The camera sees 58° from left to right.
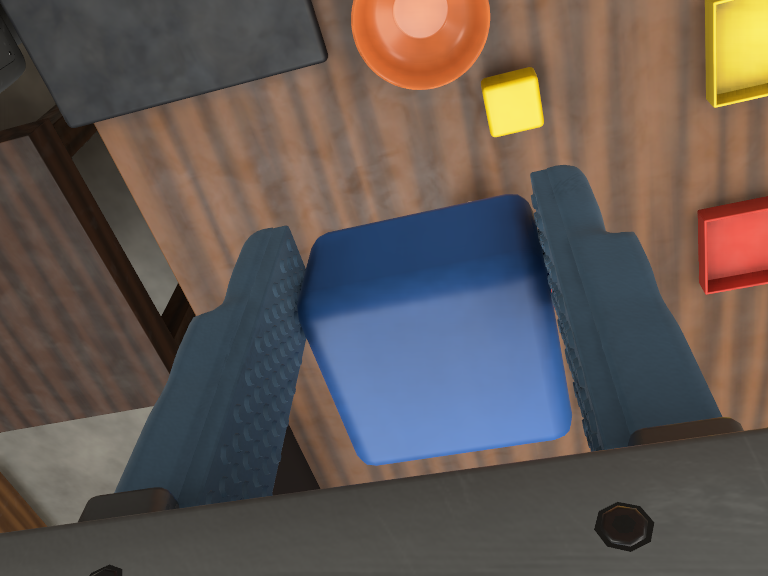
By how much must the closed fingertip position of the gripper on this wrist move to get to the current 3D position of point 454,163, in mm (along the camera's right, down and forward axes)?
(66, -118, 574)

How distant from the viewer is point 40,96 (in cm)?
152.9

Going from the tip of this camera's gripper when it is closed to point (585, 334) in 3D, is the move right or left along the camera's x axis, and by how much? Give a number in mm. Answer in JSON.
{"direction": "right", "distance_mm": 22}

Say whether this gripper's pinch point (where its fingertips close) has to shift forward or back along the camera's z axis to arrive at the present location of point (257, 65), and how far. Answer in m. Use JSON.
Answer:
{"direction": "forward", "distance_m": 0.509}

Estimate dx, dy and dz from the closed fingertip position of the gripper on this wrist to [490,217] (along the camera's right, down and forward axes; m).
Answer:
(0.016, -0.004, -0.006)

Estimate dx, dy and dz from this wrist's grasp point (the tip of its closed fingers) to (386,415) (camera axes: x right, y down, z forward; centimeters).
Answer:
(-0.6, 4.0, 0.2)

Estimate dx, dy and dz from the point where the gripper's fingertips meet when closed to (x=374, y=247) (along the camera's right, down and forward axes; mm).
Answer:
(-9, 3, -3)

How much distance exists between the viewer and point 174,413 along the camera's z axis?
0.356 feet

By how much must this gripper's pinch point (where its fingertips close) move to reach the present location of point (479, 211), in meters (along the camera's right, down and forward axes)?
(0.014, -0.005, -0.003)

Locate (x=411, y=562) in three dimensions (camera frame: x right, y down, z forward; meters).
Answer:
(0.002, 0.024, 0.062)

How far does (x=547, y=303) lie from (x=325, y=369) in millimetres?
49

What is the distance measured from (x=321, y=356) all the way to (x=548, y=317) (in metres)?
0.048

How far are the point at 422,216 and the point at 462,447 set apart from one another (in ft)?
0.176

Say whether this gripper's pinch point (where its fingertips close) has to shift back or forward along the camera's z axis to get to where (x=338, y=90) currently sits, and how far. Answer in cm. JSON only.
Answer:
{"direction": "forward", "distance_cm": 53.5}

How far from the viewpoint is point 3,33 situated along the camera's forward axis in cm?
67.3

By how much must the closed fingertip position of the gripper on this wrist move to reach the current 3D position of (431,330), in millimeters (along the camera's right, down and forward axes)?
(3, 20, -13)

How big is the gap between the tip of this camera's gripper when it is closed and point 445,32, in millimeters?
540

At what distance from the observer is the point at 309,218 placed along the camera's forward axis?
774mm

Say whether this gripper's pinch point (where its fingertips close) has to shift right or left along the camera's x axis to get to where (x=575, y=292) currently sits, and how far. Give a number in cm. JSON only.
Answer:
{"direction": "right", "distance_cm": 2.3}

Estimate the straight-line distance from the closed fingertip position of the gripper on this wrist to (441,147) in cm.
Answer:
58.2
